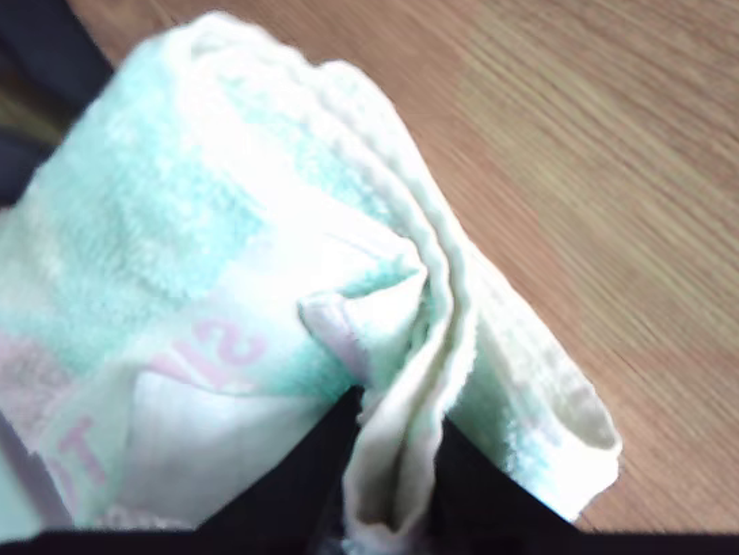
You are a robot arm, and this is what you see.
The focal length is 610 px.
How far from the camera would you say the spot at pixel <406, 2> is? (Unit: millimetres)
146 mm.
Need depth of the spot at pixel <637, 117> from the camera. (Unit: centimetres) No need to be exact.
12 cm.
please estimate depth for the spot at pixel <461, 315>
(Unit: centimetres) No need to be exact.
11 cm.
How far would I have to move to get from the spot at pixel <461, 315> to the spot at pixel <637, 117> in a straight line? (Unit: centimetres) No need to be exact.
5 cm.
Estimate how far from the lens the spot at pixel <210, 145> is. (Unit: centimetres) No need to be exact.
11 cm.
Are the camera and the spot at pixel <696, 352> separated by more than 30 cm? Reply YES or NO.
NO.
